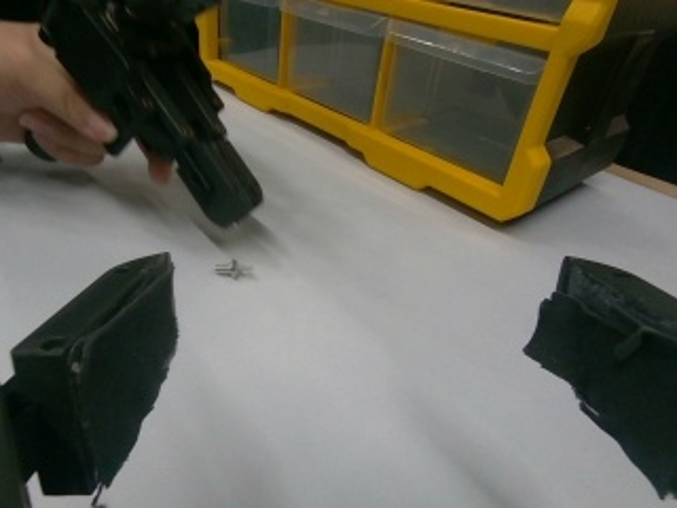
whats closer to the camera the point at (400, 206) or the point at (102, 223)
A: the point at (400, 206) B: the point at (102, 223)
B

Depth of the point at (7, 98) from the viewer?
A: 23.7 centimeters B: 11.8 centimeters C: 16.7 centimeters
A

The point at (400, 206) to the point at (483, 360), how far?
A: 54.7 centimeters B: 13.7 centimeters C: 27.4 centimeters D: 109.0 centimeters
B

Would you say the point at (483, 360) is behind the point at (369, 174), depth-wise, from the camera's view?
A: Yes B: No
B

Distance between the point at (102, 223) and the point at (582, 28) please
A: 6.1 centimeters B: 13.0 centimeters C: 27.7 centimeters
C

